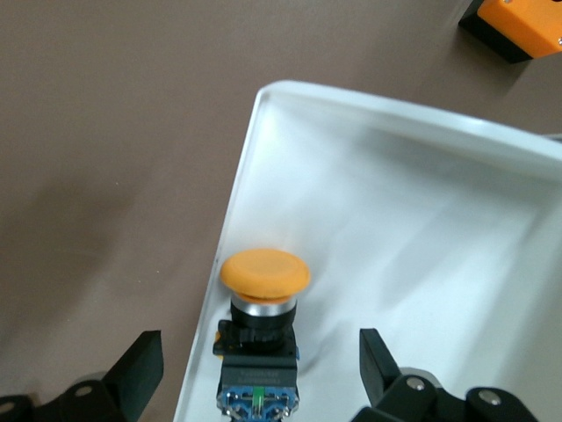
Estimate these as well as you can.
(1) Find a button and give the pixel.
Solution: (264,303)
